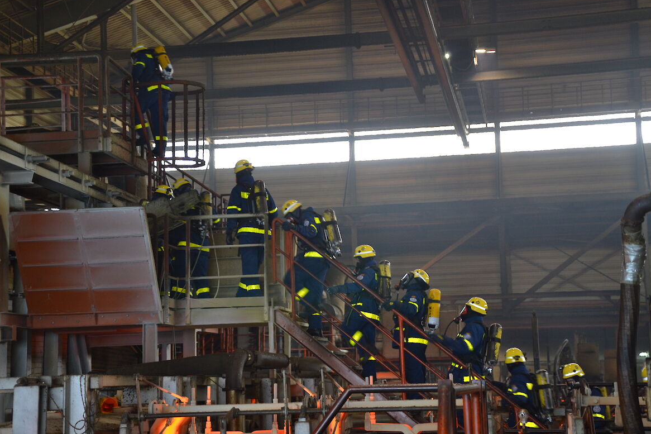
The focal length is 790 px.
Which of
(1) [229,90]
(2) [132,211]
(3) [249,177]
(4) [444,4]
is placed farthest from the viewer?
(1) [229,90]

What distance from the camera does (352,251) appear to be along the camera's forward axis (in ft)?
79.9

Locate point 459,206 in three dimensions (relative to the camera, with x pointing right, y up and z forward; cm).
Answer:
(396, 31, 2333)

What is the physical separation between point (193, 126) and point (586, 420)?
16.6 metres

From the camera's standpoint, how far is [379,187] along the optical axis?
24396 mm

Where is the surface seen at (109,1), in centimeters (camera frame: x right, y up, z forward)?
(-526, 522, 1917)

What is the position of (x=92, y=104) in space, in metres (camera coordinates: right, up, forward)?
(-6.04, 2.93, 20.49)

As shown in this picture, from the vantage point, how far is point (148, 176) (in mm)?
12994

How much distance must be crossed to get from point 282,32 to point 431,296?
1483cm

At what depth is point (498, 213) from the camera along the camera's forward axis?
23.2 m

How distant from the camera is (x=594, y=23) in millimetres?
16470

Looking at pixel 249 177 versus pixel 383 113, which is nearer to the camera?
pixel 249 177

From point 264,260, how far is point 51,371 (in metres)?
3.38

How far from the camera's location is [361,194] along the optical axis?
24.4 metres

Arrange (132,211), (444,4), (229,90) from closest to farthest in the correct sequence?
(132,211) < (444,4) < (229,90)

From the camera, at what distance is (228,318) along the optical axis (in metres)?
11.3

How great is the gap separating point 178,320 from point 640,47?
1811cm

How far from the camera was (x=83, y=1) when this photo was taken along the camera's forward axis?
19.3m

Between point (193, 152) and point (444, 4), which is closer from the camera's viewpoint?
point (444, 4)

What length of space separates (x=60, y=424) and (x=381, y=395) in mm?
4410

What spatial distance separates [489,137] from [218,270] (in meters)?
14.3

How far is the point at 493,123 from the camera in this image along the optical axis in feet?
79.4

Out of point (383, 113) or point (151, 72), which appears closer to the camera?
point (151, 72)
